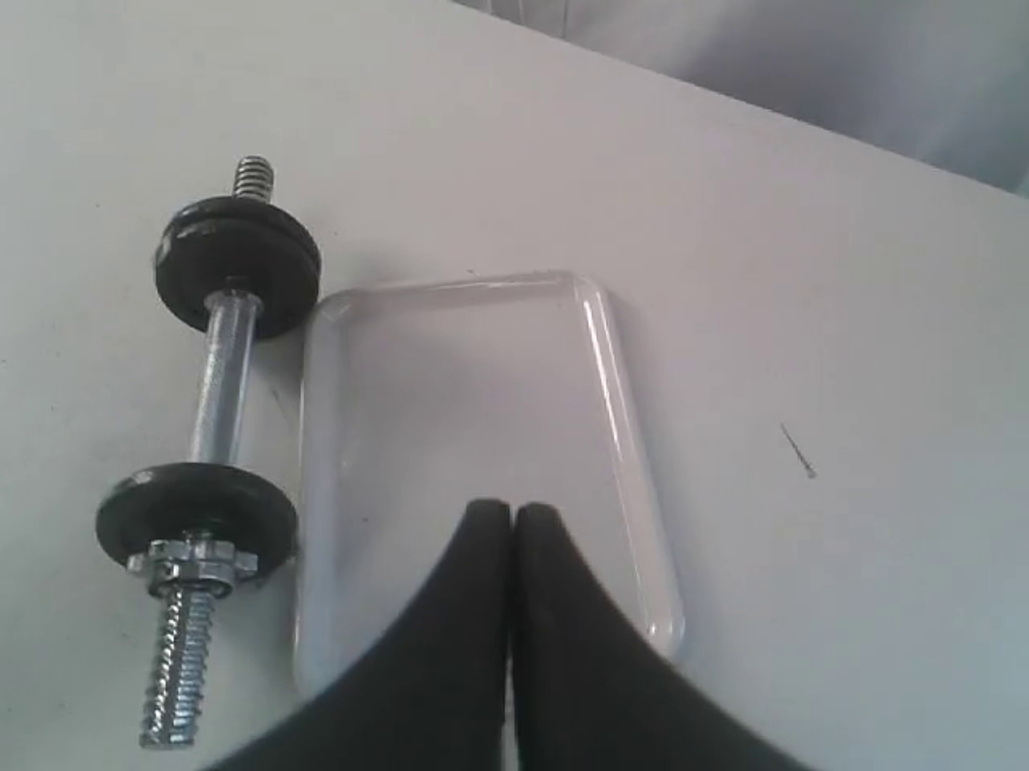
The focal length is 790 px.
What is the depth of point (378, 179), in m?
0.615
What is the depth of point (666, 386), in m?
0.500
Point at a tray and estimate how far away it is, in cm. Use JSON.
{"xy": [619, 402], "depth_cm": 49.0}
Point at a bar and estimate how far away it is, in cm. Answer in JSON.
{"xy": [217, 402], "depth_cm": 43.6}
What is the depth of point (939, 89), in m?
0.573
